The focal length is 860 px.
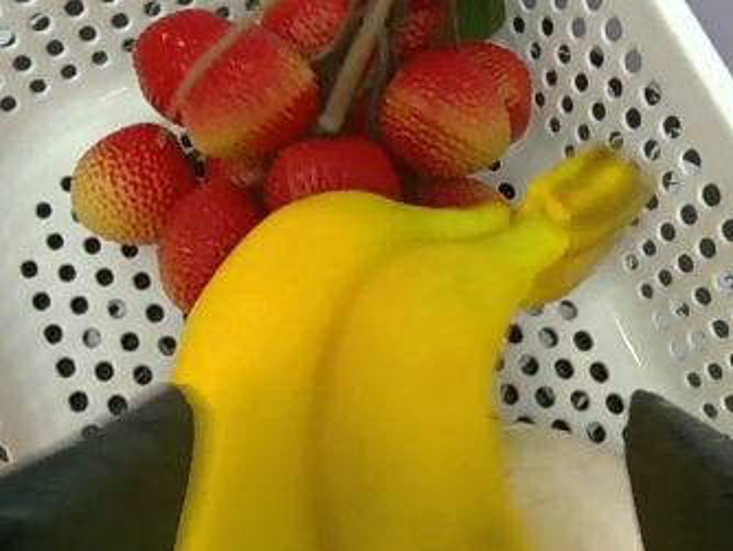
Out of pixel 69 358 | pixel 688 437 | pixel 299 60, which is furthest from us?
pixel 69 358

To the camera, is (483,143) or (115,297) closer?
(483,143)

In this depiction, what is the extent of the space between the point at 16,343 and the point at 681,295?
21.3cm

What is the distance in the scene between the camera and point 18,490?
0.10 meters

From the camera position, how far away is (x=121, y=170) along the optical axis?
0.855 feet

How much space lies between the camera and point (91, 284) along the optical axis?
288 mm

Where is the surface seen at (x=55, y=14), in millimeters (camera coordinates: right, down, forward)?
(-96, -81, 274)

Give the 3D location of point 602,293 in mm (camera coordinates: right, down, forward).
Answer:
(82, 6, 293)

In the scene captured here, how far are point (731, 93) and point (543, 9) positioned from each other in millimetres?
78

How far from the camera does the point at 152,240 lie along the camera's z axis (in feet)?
0.89

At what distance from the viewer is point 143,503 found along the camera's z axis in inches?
5.05

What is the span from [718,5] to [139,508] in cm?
24.5

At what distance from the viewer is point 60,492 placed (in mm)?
101

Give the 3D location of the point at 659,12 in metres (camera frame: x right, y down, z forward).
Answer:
(0.083, -0.074, 0.238)

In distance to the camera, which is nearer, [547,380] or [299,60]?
[299,60]

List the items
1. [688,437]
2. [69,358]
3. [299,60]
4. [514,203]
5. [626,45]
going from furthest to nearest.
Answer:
[514,203], [69,358], [626,45], [299,60], [688,437]

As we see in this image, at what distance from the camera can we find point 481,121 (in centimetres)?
24.3

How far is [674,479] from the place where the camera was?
0.12 m

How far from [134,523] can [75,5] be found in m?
0.21

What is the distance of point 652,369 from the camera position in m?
0.28

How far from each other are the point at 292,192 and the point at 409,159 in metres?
0.04

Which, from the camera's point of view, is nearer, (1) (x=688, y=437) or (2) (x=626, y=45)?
(1) (x=688, y=437)

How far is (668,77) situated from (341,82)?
3.73 inches
